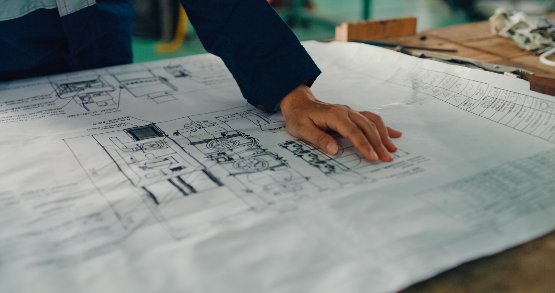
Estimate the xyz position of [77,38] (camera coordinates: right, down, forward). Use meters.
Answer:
(-0.39, -0.21, 0.76)

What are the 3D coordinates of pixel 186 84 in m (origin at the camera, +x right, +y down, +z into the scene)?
(-0.18, -0.12, 0.78)

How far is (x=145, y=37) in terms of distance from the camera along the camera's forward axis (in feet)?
8.73

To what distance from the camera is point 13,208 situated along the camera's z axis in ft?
1.34

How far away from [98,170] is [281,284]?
288 millimetres

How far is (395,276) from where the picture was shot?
1.03 ft

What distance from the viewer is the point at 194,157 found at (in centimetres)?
51

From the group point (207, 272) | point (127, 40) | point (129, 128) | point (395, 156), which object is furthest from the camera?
point (127, 40)

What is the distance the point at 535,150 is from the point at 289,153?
30cm

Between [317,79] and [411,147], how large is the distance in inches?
12.3

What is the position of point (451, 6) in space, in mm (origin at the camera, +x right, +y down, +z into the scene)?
(1386, -1120, 3141)

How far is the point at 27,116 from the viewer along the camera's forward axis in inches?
25.1

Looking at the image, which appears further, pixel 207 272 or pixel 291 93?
pixel 291 93

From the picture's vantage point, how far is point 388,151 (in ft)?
1.67

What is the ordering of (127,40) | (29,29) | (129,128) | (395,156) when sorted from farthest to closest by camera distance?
(127,40) > (29,29) > (129,128) > (395,156)

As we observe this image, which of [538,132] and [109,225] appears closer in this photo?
[109,225]

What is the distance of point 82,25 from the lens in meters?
0.75

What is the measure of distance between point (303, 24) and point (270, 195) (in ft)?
8.67

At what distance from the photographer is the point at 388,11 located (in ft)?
10.2

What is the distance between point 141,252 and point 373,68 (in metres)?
0.61

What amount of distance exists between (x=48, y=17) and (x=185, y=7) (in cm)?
26

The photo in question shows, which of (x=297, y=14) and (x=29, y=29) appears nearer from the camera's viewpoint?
(x=29, y=29)

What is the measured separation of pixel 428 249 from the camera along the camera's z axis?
34 centimetres
